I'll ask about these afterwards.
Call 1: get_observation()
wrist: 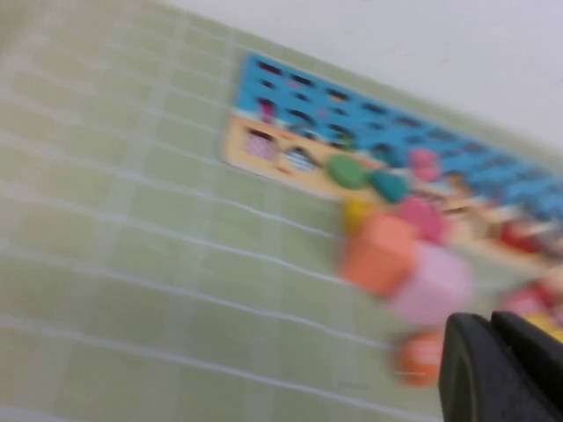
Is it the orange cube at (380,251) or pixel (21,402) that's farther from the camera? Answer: the orange cube at (380,251)
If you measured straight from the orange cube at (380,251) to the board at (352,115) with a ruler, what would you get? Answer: 8.2 in
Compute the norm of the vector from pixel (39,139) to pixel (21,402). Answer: 6.4 in
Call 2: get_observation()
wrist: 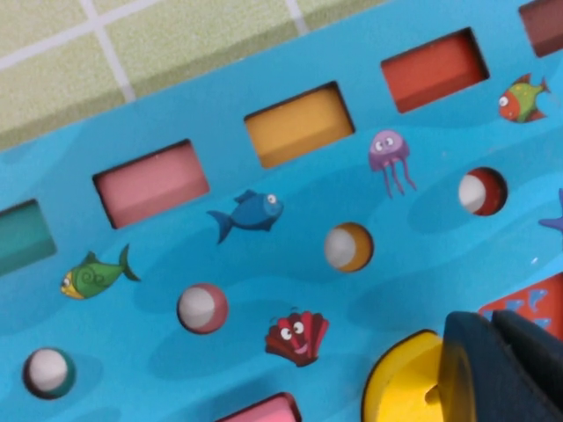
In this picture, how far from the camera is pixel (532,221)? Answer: 5.5 in
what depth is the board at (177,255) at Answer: 5.2 in
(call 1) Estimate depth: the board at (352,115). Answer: 19.2 in
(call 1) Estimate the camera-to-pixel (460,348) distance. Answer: 4.0 in
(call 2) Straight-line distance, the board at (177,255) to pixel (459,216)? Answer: 2.9 in
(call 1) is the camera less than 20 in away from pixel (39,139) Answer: yes
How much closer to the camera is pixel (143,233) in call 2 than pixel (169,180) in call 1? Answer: 7.8 in
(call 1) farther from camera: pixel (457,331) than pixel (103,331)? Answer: no
